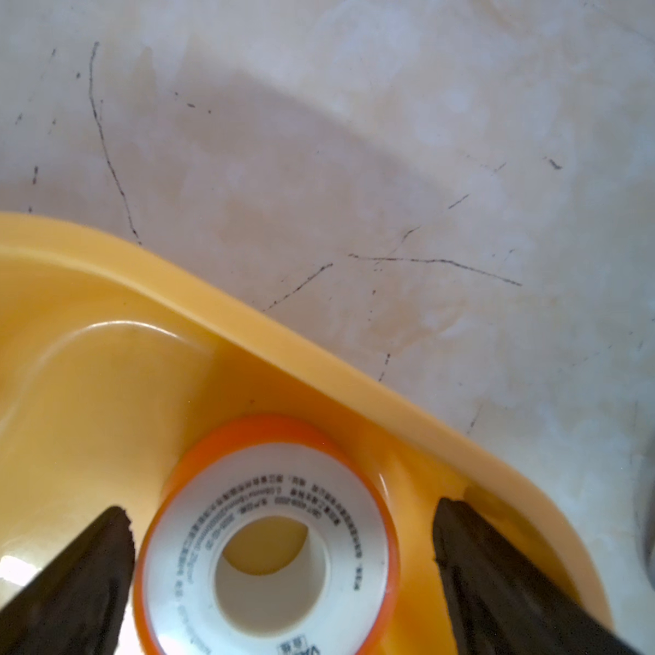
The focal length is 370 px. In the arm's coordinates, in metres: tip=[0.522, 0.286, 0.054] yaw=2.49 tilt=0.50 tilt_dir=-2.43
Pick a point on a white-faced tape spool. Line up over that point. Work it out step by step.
White-faced tape spool: pixel (266, 467)
Going straight down, the gripper lands at: (288, 526)
Error right in the picture ≈ -0.006 m
Error up in the picture ≈ 0.014 m
Picture right, in the arm's axes = (cos(yaw), sin(yaw)) = (cos(2.49), sin(2.49)) = (-0.795, 0.606)
Picture up, in the arm's axes = (-sin(yaw), cos(yaw)) = (-0.606, -0.795)
Move = error right × picture right + error up × picture up = -0.006 × (-0.795, 0.606) + 0.014 × (-0.606, -0.795) = (-0.004, -0.015) m
New position = tip + move = (0.522, 0.286) + (-0.004, -0.015) = (0.518, 0.271) m
Distance to move = √((-0.004)² + (-0.015)²) = 0.016 m
Lined up before the move (within 0.02 m)? 0.016 < 0.02, so yes
